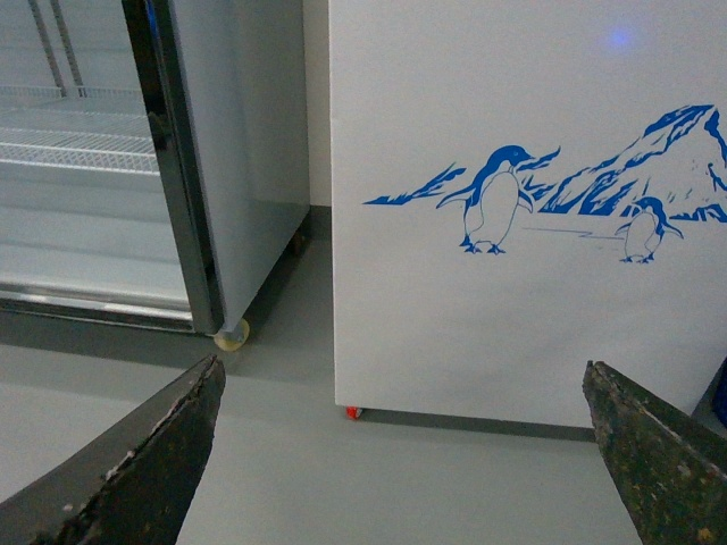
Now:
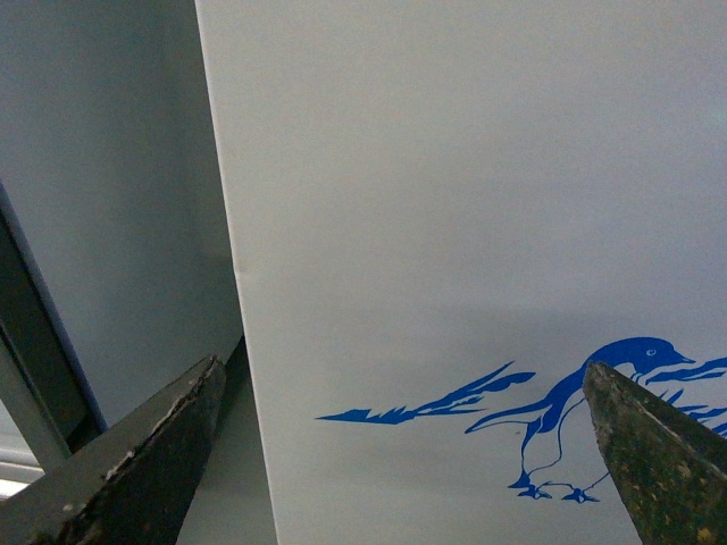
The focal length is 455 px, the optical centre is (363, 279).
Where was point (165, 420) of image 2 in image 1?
on the gripper
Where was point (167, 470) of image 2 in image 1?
on the gripper
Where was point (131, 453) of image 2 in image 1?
on the gripper
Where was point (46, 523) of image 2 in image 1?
on the gripper
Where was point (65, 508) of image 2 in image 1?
on the gripper
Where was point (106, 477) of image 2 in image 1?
on the gripper
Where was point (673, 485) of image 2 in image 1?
on the gripper
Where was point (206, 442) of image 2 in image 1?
on the gripper
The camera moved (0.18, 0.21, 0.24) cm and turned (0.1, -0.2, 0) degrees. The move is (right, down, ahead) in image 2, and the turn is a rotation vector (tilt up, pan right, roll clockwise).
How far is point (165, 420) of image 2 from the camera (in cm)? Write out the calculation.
Same point in image 1: it moves with the camera, so can't triangulate
Depth ≈ 7.5 cm
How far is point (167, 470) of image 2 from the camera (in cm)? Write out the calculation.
Same point in image 1: it moves with the camera, so can't triangulate
Depth ≈ 7.7 cm
